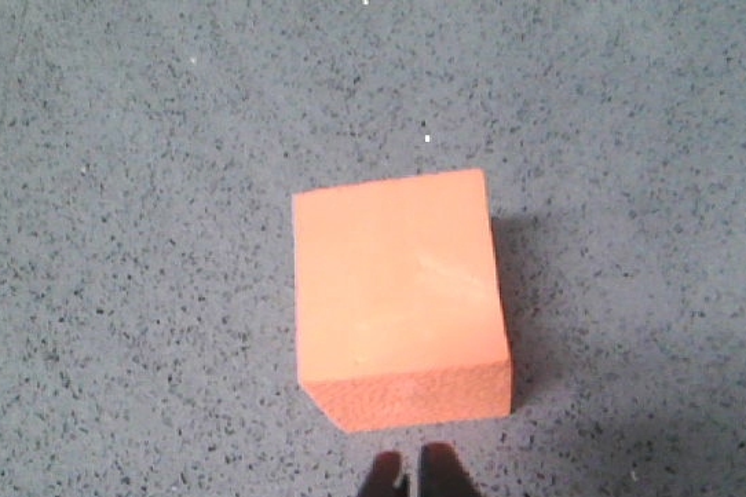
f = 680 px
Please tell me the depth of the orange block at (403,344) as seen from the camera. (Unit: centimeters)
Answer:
About 18.6cm.
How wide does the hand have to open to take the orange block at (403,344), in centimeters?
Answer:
About 5.7cm.
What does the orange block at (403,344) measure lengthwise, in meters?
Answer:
About 0.082m.
